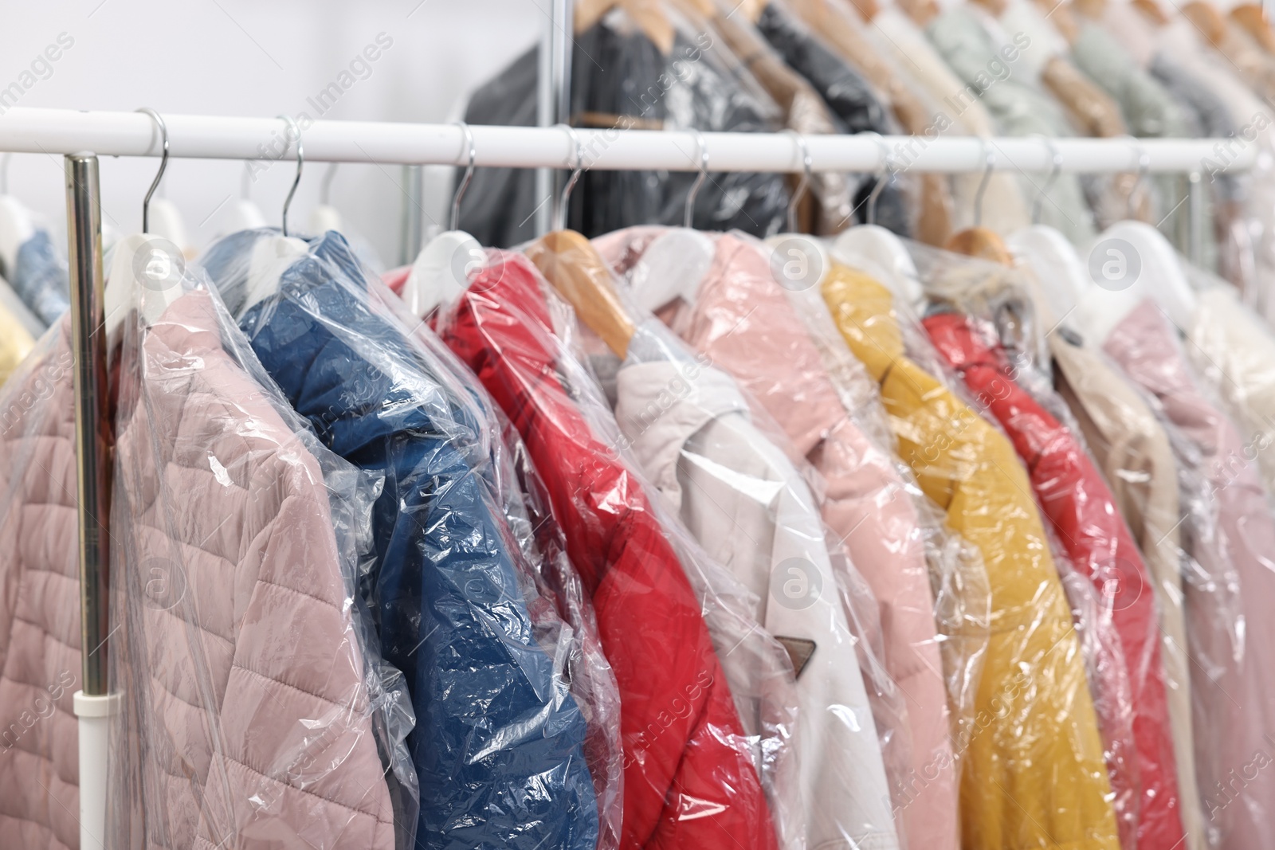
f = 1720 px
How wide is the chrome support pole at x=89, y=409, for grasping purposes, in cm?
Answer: 2.1 centimeters
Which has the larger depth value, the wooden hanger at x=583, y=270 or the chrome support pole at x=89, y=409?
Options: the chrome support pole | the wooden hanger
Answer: the wooden hanger
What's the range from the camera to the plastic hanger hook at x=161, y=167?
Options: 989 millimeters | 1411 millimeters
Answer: 1411 millimeters
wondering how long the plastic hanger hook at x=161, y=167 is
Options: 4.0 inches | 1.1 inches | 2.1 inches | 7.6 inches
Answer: 4.0 inches
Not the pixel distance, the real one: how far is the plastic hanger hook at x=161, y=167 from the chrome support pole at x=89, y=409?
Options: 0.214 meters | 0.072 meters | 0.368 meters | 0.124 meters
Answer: 0.214 meters
